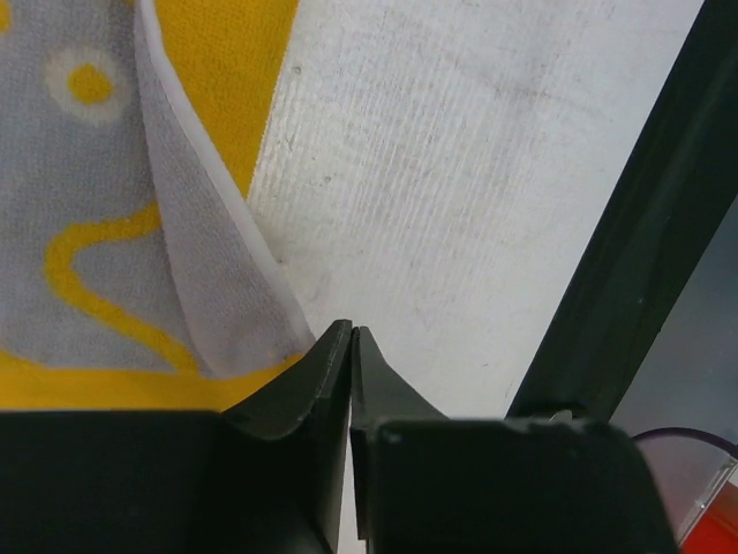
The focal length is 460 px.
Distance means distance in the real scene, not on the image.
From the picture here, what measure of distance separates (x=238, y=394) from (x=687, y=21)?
27.7cm

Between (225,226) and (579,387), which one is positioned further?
(579,387)

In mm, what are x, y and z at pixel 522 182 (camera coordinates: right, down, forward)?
(76, -48, 221)

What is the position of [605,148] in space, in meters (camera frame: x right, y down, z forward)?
(0.127, -0.071, 0.238)

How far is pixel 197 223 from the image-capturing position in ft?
0.446

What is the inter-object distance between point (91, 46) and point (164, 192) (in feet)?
0.140

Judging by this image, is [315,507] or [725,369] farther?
[725,369]

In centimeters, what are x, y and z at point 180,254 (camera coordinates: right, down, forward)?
(-5.9, -0.9, 14.3)

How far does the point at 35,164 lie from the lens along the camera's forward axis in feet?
0.424

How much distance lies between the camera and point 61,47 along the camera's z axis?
12.1 centimetres

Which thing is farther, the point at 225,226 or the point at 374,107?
the point at 374,107

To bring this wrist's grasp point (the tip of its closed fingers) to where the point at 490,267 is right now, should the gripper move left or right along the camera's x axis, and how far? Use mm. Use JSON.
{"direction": "right", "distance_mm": 70}

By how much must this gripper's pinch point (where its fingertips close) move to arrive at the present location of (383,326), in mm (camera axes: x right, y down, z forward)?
(13, 4, 70)

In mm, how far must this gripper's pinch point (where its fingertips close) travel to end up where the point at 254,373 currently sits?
39

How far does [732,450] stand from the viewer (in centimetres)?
61.0

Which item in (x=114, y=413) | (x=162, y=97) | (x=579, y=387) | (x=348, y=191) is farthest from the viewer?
(x=579, y=387)

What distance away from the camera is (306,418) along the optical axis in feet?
0.244

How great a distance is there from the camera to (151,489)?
1.22 inches

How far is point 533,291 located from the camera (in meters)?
0.261

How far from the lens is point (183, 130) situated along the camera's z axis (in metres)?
0.125

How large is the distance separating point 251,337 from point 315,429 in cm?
8.6

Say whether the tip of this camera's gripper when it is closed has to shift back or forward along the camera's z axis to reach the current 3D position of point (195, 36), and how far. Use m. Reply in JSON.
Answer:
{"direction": "back", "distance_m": 0.019}

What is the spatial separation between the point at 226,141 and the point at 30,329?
0.089 m

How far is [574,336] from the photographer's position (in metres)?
0.303

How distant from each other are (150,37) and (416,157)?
0.343 ft

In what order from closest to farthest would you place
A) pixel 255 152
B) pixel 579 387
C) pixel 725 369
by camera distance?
pixel 255 152 → pixel 579 387 → pixel 725 369

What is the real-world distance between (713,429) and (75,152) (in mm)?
673
